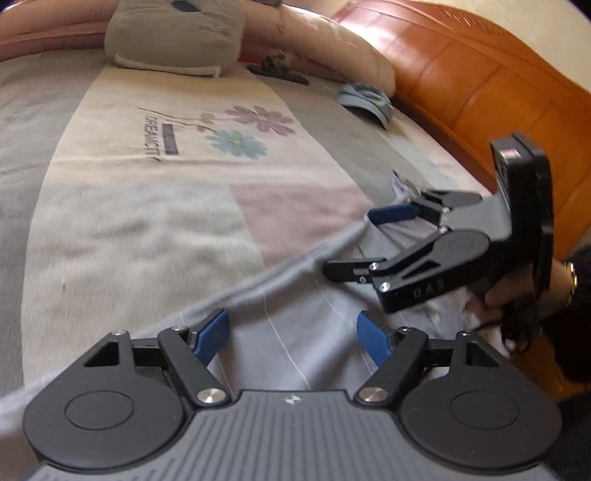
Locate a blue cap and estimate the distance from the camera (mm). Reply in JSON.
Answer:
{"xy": [366, 101], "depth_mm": 621}

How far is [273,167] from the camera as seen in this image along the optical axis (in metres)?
0.30

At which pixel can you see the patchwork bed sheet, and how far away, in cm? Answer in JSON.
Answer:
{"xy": [154, 208], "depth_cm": 19.2}

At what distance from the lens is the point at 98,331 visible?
0.392 ft

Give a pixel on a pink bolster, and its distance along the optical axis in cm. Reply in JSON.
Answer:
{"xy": [332, 55], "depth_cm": 73.8}

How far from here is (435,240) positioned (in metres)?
0.18

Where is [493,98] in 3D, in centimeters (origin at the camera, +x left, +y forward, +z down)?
(-75.2, 70.8, -56.7)

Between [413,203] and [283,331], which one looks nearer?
[283,331]

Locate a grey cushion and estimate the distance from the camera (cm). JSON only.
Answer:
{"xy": [173, 37], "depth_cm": 37.2}

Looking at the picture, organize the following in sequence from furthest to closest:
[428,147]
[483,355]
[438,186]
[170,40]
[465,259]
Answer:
1. [428,147]
2. [438,186]
3. [170,40]
4. [465,259]
5. [483,355]

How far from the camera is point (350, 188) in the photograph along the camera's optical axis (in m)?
0.33

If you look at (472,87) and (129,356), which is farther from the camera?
(472,87)

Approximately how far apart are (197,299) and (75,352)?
0.08m

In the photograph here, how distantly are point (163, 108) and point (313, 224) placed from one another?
0.26 meters

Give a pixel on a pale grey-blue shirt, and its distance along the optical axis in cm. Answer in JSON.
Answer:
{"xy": [296, 306], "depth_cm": 18.1}

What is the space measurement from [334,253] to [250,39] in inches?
28.05

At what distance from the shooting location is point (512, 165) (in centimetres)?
11.5

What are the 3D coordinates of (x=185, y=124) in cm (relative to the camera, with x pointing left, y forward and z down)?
(13.1, 29.5, -15.4)

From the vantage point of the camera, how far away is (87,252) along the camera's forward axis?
5.67 inches

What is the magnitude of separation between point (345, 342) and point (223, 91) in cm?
44.1

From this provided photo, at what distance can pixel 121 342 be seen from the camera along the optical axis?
3.23 inches

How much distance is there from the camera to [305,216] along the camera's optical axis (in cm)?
25.7

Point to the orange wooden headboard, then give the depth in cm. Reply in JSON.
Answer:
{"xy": [480, 85], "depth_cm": 73.7}
